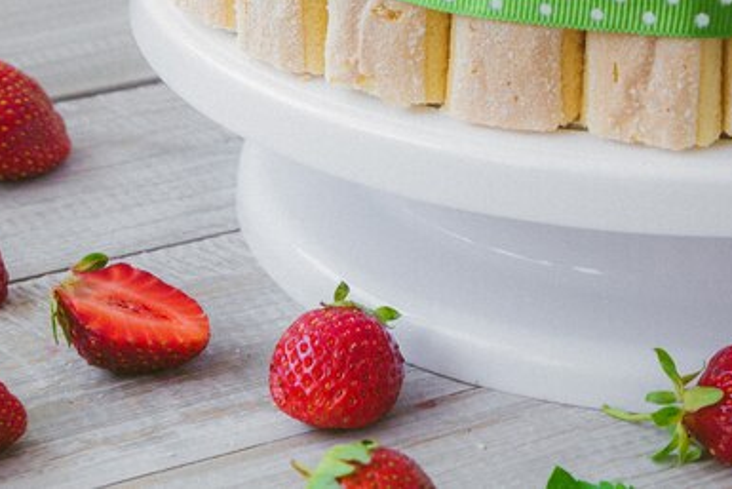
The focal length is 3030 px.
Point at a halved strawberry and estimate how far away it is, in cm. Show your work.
Location: (126, 318)
Edges: (54, 293), (208, 343)
Apparent span = √((208 - 54)² + (343 - 293)²) = 162 px
Physical span ≈ 3.4 cm
Distance from the camera = focal length × physical span / apparent span = 3030 × 3.4 / 162 = 63.6 cm
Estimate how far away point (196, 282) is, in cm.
67.7
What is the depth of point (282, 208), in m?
0.682
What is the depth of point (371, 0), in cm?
60.9
